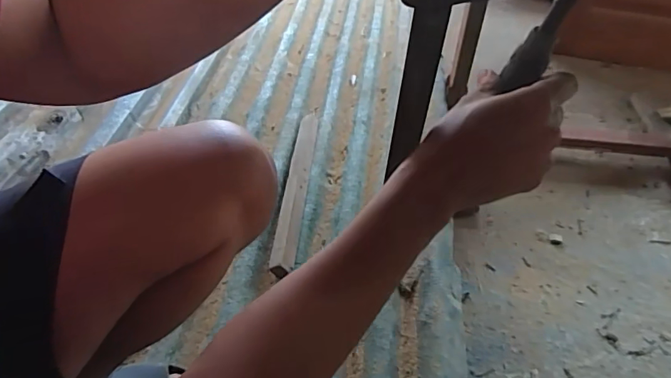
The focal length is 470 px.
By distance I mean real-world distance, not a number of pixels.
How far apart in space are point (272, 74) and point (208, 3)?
0.992 m

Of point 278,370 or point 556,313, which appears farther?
point 556,313

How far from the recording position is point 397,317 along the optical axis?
2.594ft

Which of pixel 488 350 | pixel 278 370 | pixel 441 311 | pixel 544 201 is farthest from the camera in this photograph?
pixel 544 201

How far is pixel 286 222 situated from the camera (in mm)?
900

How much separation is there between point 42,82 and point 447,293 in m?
0.676

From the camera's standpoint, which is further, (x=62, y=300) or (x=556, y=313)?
(x=556, y=313)

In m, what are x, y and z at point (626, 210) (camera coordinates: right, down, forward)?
(0.755, 0.056, 1.219)

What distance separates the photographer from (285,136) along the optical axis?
1.100 m

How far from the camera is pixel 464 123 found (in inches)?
14.27

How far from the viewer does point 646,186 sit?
4.239ft

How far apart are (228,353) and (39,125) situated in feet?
2.376

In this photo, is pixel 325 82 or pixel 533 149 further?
pixel 325 82

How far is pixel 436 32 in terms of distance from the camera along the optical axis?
0.324 m

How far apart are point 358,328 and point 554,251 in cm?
94.9

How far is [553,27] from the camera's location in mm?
388

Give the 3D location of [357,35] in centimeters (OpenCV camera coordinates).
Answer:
(6.6, -46.9, 143.6)

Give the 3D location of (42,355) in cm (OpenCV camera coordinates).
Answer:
(-30.3, 17.2, 48.6)

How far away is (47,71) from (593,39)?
1.849 m

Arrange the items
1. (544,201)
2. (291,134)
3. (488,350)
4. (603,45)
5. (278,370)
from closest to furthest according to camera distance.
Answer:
(278,370)
(488,350)
(291,134)
(544,201)
(603,45)

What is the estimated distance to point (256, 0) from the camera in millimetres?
295

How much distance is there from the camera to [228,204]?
45.2 cm

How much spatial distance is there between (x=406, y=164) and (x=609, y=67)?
67.83 inches
